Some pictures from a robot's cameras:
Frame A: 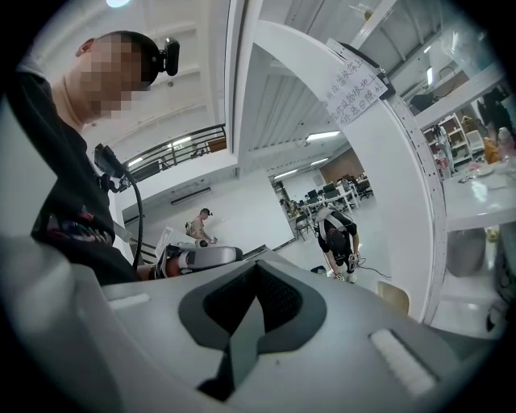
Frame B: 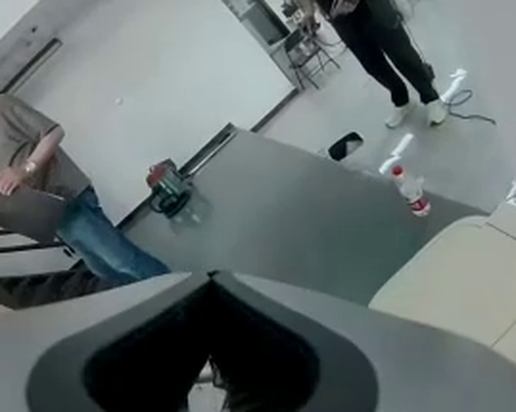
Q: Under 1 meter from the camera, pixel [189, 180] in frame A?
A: No.
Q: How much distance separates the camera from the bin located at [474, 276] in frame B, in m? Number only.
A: 0.40
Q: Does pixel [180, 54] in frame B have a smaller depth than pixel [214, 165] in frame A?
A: No.
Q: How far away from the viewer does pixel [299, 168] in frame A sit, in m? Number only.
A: 4.98
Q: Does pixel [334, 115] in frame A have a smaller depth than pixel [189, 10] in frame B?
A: Yes.
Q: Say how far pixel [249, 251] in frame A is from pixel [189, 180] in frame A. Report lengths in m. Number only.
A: 2.66
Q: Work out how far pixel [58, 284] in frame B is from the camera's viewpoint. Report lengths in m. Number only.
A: 2.51
